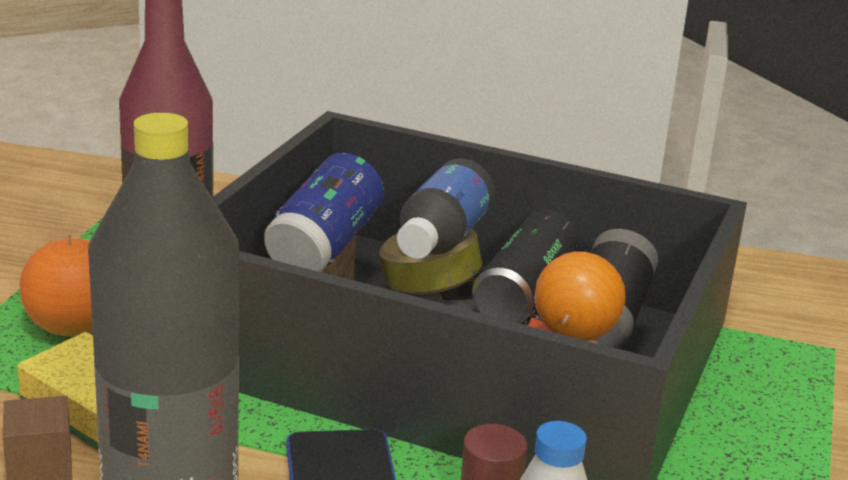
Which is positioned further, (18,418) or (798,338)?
(798,338)

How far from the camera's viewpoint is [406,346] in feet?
3.321

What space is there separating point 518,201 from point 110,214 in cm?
53.4

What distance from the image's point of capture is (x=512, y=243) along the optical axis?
46.19 inches

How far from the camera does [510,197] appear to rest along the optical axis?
1.260m

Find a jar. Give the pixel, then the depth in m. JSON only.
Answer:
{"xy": [325, 213], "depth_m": 1.131}

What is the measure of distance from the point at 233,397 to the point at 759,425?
45.9 cm

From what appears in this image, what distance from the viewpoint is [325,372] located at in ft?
3.449

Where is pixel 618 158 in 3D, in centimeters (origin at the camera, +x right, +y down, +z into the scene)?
(31.4, -13.1, 222.7)

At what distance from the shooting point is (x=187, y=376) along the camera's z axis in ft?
2.672

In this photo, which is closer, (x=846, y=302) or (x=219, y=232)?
(x=219, y=232)

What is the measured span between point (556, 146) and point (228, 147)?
1.835 ft

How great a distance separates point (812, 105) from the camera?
152.20 inches

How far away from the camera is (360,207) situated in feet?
3.817

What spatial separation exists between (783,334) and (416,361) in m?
0.394

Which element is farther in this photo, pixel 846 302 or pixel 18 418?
pixel 846 302

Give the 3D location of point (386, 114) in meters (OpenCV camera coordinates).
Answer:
(-0.062, -0.206, 2.269)

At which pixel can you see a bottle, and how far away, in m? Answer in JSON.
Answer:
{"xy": [165, 319], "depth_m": 0.792}

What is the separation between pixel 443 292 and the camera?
3.910 ft
